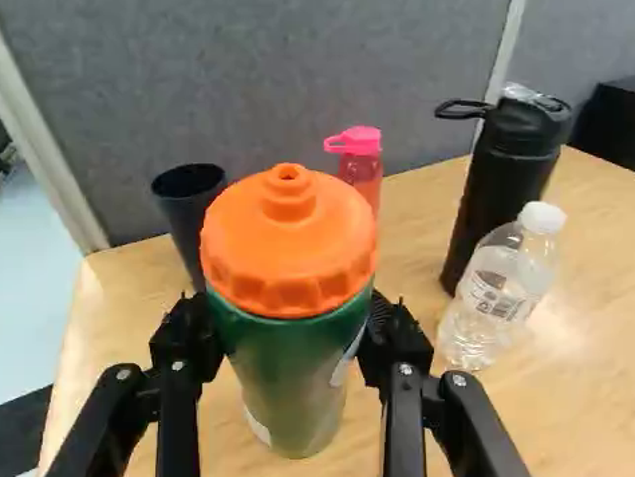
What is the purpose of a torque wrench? A torque wrench is used to tighten a fastener to a specified torque.
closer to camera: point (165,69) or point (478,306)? Point (478,306)
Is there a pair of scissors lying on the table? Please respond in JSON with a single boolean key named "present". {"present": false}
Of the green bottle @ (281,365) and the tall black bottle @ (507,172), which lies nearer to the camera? The green bottle
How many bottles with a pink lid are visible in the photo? One bottle
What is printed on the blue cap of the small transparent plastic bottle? The cap is white, not blue.
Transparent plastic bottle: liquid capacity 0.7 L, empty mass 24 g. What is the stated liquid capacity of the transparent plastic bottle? The stated liquid capacity of the transparent plastic bottle is 0.7 L.
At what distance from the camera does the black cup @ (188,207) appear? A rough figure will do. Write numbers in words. Thirty-five centimetres
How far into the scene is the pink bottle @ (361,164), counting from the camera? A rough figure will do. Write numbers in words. Forty-seven centimetres
